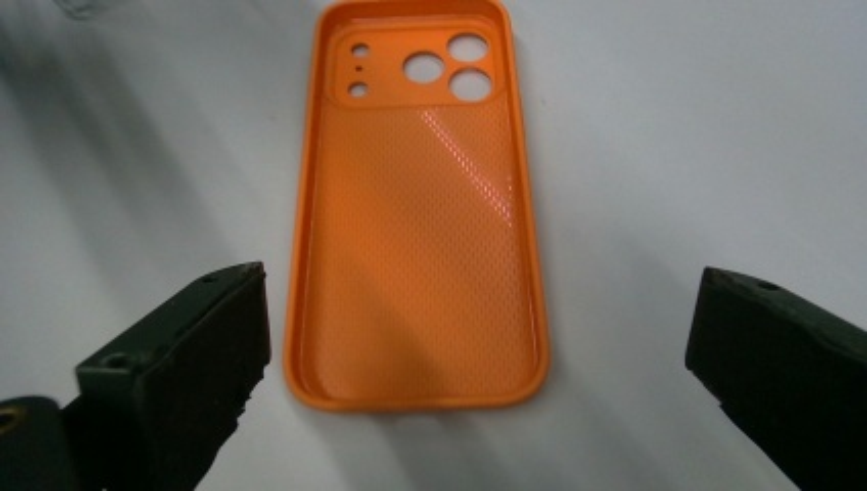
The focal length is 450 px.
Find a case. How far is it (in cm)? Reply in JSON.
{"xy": [420, 205], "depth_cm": 15.7}
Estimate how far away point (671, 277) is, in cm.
14.4
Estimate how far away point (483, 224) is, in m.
0.153
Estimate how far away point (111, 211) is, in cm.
16.3
